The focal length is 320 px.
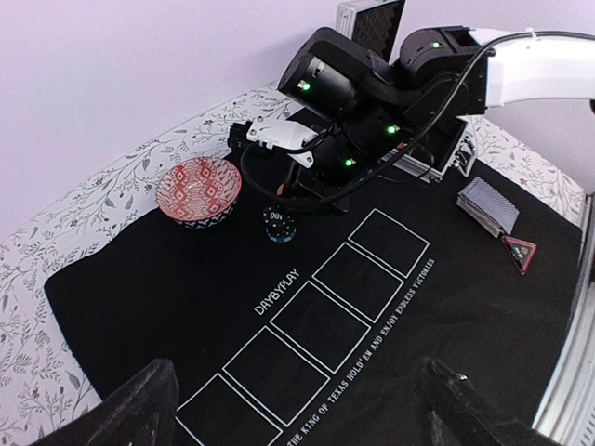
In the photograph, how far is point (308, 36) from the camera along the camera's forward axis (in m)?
0.664

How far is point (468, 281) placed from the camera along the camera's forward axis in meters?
0.381

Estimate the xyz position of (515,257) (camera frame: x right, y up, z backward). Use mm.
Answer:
(333, -58, -398)

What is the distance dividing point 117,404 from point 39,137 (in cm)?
51.4

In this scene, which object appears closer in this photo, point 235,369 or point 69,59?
point 235,369

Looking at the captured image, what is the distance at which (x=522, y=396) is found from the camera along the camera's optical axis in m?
0.279

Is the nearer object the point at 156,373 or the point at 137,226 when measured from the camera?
the point at 156,373

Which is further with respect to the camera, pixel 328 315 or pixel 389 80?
pixel 328 315

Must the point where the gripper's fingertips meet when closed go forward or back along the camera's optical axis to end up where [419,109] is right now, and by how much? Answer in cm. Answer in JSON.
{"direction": "forward", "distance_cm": 12.9}

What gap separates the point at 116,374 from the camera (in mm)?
294

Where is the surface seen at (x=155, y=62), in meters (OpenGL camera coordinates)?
(-0.238, 0.268, -0.462)

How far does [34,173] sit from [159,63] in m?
0.285

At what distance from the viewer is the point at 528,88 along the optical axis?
19.8 centimetres

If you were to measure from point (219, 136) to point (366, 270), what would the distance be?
0.356 meters

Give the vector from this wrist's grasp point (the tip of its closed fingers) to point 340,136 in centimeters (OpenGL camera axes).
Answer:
(4.3, 13.1, -19.8)

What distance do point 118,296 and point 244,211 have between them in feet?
0.690

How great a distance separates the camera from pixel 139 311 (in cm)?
34.8

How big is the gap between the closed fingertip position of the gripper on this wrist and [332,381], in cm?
25.1

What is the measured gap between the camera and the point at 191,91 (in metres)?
0.554

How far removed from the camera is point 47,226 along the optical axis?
0.428 m

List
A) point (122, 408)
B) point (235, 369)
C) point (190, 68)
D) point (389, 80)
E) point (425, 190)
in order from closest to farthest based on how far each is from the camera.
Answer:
point (122, 408)
point (389, 80)
point (235, 369)
point (425, 190)
point (190, 68)

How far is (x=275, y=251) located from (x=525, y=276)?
0.371 m

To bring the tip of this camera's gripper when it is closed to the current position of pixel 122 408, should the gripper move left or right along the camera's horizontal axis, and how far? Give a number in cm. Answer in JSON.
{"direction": "left", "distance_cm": 4.3}

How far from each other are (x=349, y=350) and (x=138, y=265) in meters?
0.289

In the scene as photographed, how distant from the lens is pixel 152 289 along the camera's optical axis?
1.207 ft

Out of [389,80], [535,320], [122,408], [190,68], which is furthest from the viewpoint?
[190,68]

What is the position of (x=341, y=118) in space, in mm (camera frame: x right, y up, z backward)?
(40, 87, -264)
